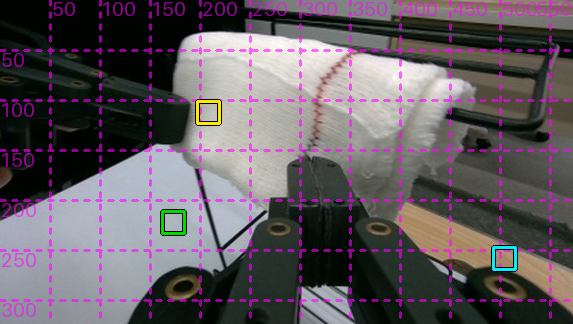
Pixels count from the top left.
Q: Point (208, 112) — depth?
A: 150mm
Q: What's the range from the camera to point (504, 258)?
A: 365mm
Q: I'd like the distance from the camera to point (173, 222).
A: 421mm
